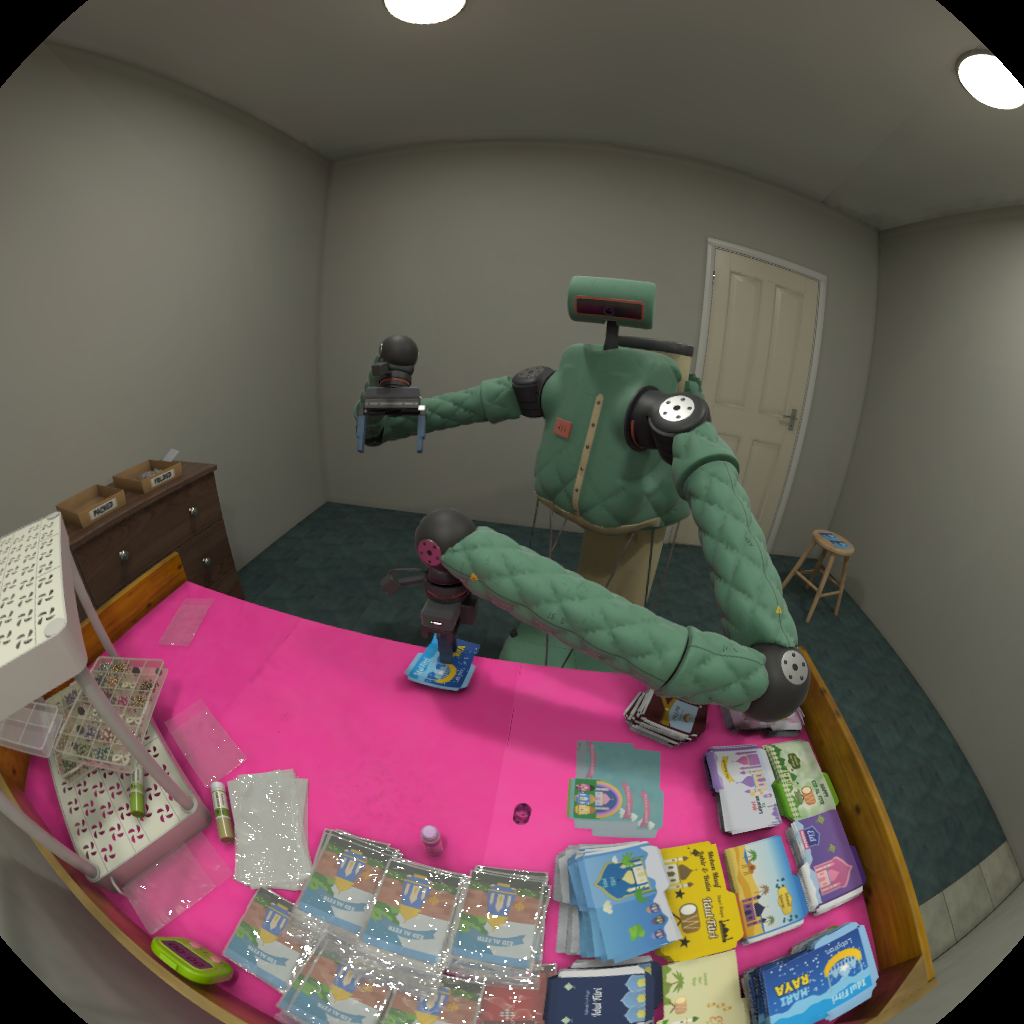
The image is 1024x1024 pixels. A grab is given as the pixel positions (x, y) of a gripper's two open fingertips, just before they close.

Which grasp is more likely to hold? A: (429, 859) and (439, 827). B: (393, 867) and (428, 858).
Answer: A

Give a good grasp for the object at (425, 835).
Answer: [[414, 845], [450, 839]]

